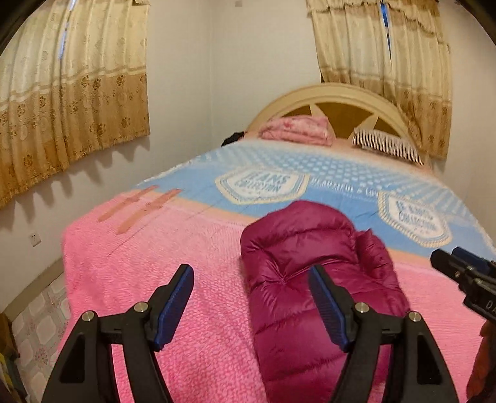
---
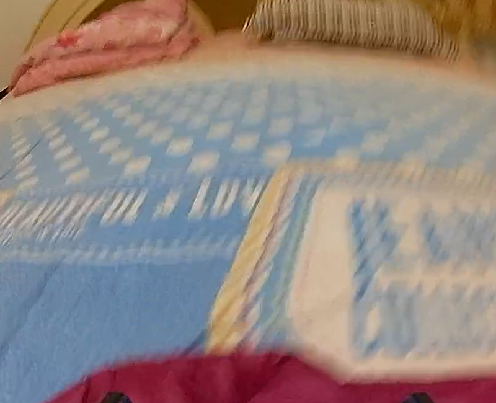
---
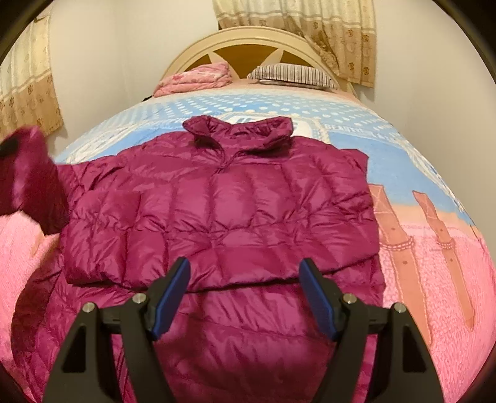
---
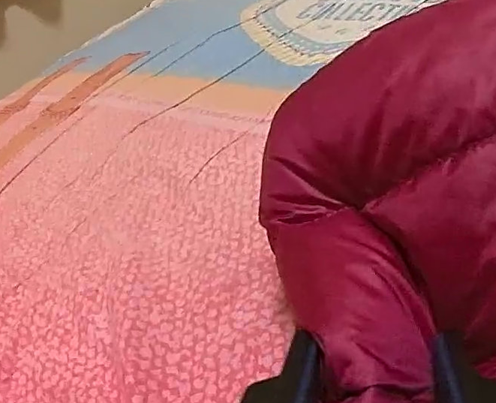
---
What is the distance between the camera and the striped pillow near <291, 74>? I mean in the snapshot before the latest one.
It's roughly 3.4 feet from the lens.
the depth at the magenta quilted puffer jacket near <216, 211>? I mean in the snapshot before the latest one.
About 0.6 feet from the camera.
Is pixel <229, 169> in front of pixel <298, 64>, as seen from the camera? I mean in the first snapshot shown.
yes
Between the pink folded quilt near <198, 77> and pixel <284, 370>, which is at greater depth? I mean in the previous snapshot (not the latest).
The pink folded quilt near <198, 77>, I'd say.
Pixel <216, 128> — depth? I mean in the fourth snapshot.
Close to 1.1 feet.
